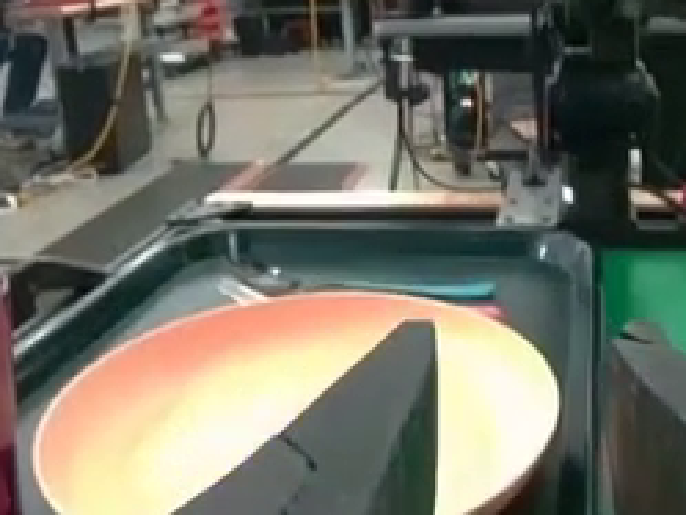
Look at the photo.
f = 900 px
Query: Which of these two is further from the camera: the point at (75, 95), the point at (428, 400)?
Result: the point at (75, 95)
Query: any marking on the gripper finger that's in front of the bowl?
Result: Yes, there's a short dark line like a crack or seam across it.
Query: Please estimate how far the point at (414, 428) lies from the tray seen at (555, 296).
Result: 61.3 centimeters
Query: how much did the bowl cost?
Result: Can't tell from the photo.
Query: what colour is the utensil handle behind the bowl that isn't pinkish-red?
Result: Teal blue.
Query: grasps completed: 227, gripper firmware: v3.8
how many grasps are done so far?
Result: 227 grasps.
